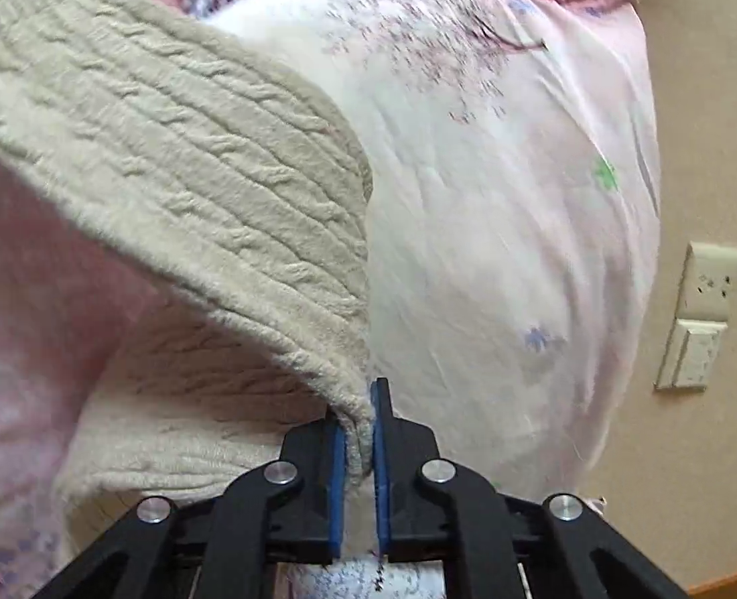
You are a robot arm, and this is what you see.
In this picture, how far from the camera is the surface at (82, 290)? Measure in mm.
I'd say 137 mm.

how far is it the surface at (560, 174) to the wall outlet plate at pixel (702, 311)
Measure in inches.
It's about 11.9 in.

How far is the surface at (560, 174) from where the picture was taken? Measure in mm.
The camera is 226 mm from the surface at (560, 174).

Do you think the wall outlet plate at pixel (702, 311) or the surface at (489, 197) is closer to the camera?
Should be the surface at (489, 197).

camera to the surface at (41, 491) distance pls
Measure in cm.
About 11.5 cm.

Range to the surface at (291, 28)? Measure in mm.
The camera is 192 mm from the surface at (291, 28).

